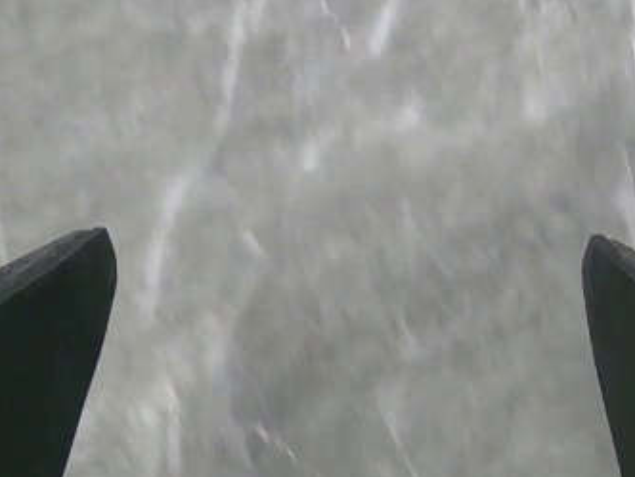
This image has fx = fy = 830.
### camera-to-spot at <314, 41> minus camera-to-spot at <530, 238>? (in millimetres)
41

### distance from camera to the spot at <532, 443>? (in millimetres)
195

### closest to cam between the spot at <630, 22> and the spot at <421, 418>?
spot at <421, 418>

